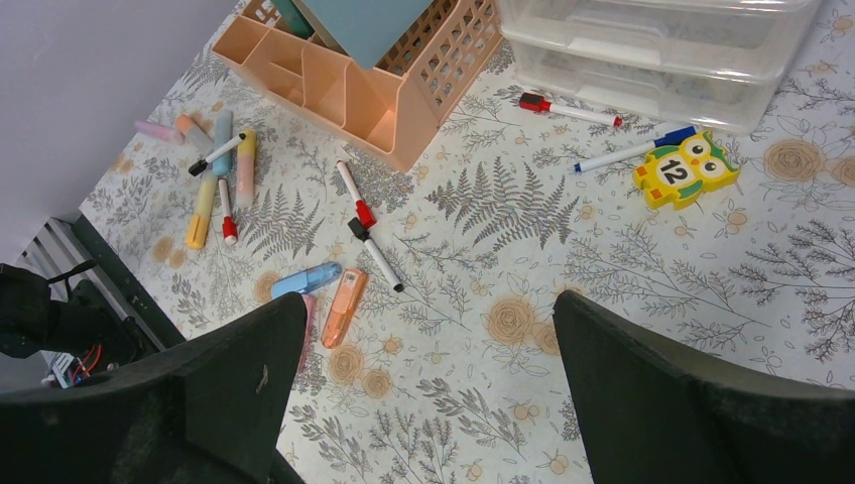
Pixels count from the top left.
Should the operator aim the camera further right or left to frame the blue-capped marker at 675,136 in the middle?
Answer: Right
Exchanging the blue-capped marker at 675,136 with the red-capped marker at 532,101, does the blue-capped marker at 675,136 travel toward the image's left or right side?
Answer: Left
